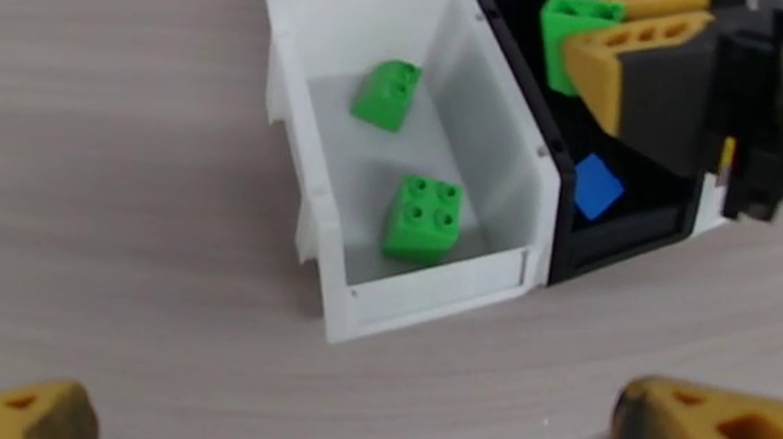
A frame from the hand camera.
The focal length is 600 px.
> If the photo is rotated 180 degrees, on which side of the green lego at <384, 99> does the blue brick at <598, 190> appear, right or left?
left
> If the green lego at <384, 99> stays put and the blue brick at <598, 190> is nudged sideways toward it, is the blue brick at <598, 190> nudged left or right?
left
